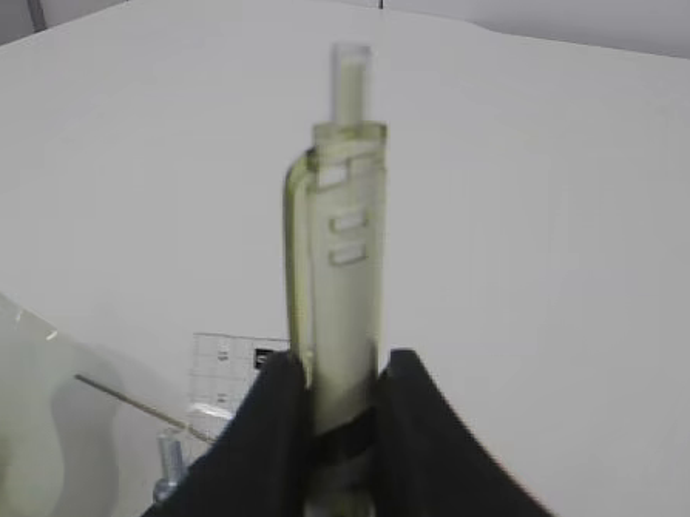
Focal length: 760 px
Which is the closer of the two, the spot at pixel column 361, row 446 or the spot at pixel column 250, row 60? the spot at pixel column 361, row 446
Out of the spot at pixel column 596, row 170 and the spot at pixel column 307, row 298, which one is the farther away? the spot at pixel column 596, row 170
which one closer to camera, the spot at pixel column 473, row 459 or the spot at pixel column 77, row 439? the spot at pixel column 473, row 459
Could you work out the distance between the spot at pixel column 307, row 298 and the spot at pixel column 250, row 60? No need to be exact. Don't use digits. sixty-seven centimetres
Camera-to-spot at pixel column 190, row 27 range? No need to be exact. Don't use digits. eighty-four centimetres
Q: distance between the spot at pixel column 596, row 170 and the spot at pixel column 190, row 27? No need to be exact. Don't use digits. fifty centimetres
